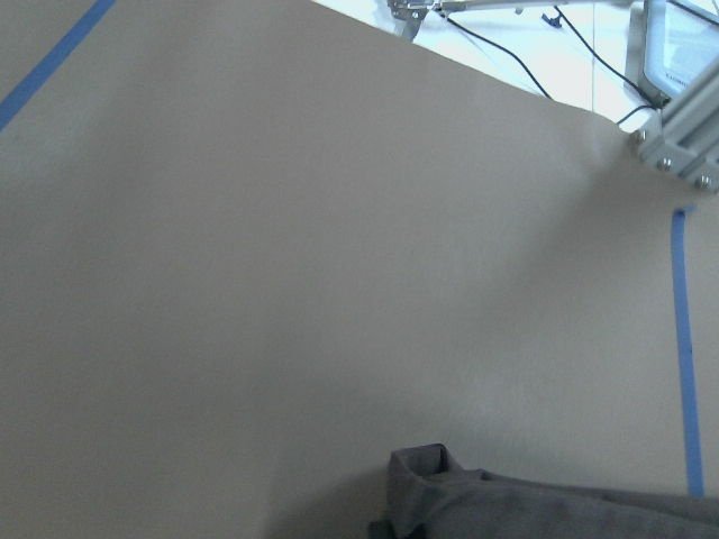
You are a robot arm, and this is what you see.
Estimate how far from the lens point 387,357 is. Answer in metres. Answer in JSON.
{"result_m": 0.257}
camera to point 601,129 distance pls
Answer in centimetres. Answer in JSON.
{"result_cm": 38.5}
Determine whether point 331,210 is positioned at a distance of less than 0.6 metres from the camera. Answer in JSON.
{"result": true}
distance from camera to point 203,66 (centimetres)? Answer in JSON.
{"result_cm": 31.4}
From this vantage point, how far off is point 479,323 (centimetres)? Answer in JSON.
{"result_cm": 28.1}
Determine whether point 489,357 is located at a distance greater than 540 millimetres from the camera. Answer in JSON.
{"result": false}
